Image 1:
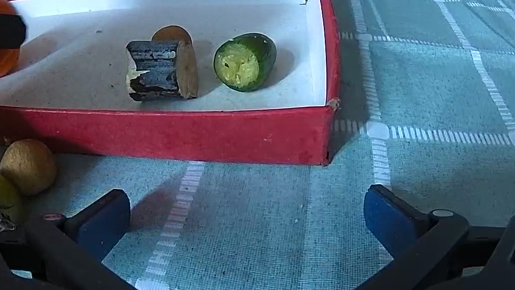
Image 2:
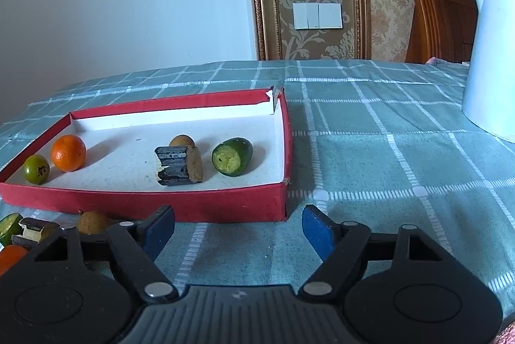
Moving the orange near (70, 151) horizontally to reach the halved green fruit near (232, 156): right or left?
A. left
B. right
B
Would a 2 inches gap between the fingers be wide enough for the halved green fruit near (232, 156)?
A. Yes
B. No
A
